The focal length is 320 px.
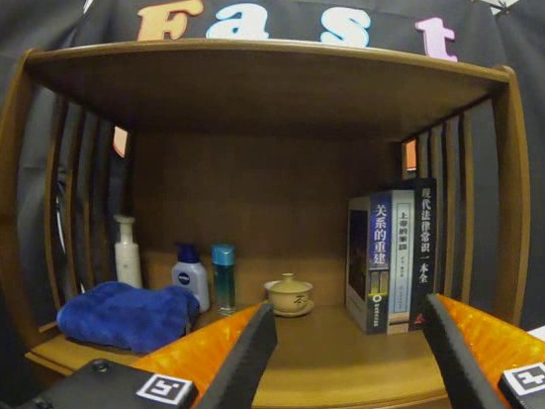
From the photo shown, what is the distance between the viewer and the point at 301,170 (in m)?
0.608

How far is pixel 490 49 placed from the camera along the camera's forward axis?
98.0cm

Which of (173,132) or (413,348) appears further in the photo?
(173,132)

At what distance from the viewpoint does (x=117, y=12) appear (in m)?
0.883

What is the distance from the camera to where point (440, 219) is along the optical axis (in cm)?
41.6

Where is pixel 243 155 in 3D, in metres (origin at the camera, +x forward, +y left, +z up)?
(0.607, 0.056, 0.103)

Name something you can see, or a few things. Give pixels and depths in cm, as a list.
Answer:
- countertop (337, 368): 33.5 cm
- cabinet (258, 241): 60.6 cm

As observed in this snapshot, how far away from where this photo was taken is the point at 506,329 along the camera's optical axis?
8.8 cm

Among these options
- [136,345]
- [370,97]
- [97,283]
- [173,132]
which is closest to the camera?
[136,345]

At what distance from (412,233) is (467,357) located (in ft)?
1.218

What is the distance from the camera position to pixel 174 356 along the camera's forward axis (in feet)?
0.329

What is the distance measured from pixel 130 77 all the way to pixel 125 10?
924 mm

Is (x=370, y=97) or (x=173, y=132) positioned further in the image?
(x=173, y=132)

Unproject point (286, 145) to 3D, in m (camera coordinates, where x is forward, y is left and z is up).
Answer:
(0.608, -0.024, 0.129)

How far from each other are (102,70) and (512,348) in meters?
0.419

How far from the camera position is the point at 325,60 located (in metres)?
0.275

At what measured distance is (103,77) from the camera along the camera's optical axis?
320 mm

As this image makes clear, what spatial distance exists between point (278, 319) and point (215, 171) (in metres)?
0.323
